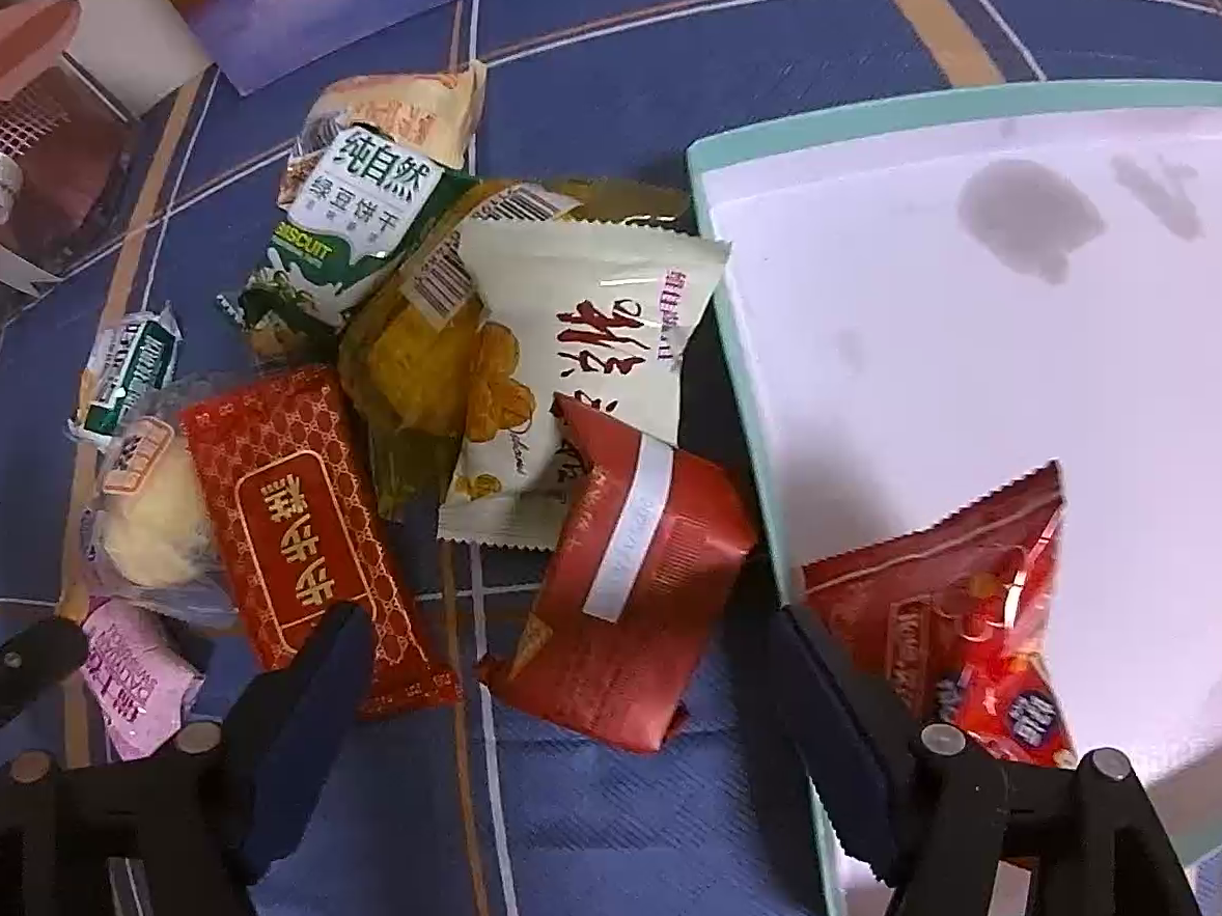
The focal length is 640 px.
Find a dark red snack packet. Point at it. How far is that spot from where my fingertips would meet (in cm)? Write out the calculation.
Where the fingertips would meet: pixel (568, 609), depth ~ 12.9 cm
Dark red snack packet: pixel (659, 536), depth ~ 13.6 cm
Ahead = object depth - fingertip depth = 13.6 - 12.9 = 0.7 cm
Right of the fingertips ~ 2.0 cm
Down from the fingertips ~ -1.4 cm
Straight-line distance = sqrt(ahead**2 + right**2 + down**2) = sqrt(0.7**2 + 2.0**2 + (-1.4)**2) = 2.5 cm
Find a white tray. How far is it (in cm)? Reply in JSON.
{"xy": [1068, 311], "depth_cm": 14.6}
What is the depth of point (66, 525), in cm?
26.0
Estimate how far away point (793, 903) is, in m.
0.129
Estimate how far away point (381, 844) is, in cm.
16.7
